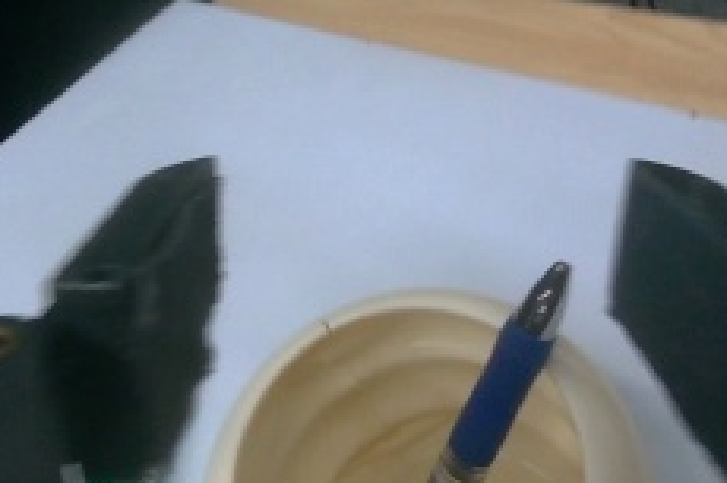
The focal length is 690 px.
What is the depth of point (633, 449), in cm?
14.3
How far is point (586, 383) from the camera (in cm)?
15.1
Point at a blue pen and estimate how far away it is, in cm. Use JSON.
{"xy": [494, 411], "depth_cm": 15.3}
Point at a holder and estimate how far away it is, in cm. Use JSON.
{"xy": [289, 475], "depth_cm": 18.7}
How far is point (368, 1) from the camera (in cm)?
51.3
